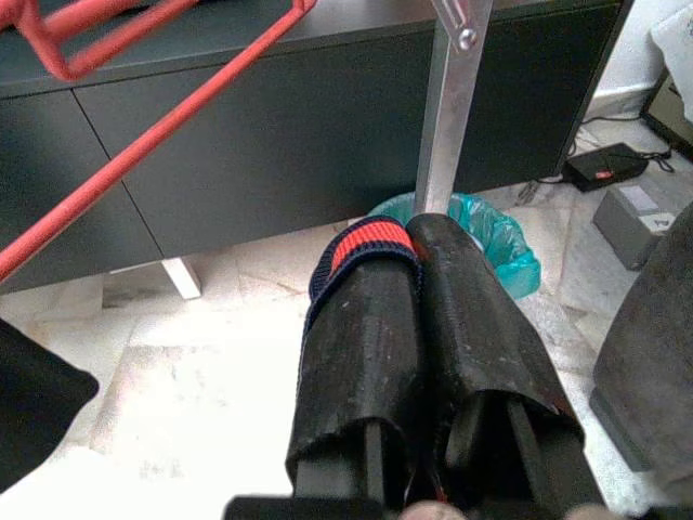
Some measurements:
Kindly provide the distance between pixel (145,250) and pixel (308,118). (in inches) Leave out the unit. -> 13.9
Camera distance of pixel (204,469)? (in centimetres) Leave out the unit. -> 73.2
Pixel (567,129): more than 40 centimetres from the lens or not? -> Yes.
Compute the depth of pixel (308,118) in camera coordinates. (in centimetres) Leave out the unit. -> 61.4
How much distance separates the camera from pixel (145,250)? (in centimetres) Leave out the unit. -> 72.6
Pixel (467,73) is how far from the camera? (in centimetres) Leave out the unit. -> 28.6
